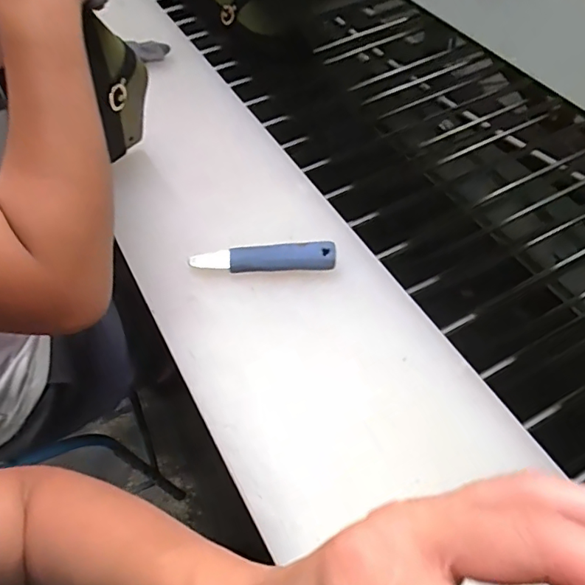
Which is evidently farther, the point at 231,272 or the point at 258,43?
the point at 258,43

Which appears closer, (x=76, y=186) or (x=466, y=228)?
(x=76, y=186)

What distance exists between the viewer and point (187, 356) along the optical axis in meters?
0.504

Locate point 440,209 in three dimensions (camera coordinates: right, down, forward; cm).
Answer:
(23.0, -12.9, 81.1)

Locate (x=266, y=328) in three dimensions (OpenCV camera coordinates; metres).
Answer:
(-0.026, 0.036, 0.518)

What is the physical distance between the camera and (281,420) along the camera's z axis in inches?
18.54

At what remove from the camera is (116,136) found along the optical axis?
24.85 inches

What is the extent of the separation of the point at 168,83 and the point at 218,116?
0.091 meters

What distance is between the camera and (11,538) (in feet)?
1.012

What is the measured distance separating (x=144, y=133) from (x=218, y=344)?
347 mm

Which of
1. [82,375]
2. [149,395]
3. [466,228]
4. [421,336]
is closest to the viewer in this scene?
[421,336]

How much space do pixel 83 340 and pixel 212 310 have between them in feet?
0.600

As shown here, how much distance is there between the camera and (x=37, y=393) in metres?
0.625

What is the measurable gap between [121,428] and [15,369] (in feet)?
2.213

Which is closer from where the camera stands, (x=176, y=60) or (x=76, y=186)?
(x=76, y=186)

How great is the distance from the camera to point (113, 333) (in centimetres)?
61.5

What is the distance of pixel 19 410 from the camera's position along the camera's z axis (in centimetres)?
61.3

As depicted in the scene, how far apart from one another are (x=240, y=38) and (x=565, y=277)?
0.705 m

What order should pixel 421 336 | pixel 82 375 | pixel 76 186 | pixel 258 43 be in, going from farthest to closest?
pixel 258 43 → pixel 82 375 → pixel 421 336 → pixel 76 186

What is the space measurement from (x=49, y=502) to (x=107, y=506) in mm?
42

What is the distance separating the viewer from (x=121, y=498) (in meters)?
0.337

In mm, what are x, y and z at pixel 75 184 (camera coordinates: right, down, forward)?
(-161, -80, 386)

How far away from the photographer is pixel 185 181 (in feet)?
2.440
